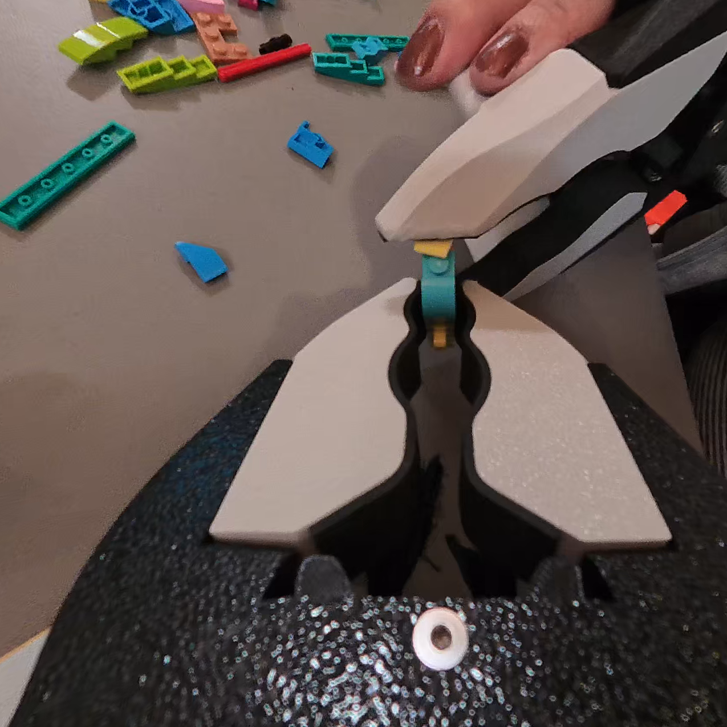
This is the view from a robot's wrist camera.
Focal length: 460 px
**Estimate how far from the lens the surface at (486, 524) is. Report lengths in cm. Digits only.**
7.2

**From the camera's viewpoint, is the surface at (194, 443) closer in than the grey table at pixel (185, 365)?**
yes

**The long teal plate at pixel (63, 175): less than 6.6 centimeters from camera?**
no

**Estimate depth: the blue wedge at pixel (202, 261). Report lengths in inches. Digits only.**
6.1

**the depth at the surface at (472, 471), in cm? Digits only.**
7.2

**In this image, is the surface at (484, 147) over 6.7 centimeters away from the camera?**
yes

